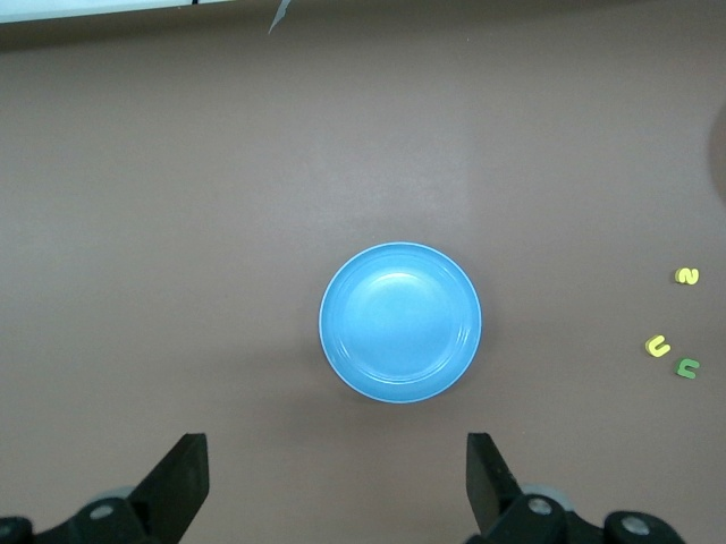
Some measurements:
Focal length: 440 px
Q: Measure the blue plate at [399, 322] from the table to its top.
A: Its top is 1.9 cm up.
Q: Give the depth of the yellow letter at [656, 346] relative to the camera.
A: 55.4 cm, roughly.
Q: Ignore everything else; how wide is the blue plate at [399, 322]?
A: Around 19.5 cm across.
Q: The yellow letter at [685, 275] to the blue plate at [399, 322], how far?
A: Looks like 36.5 cm.
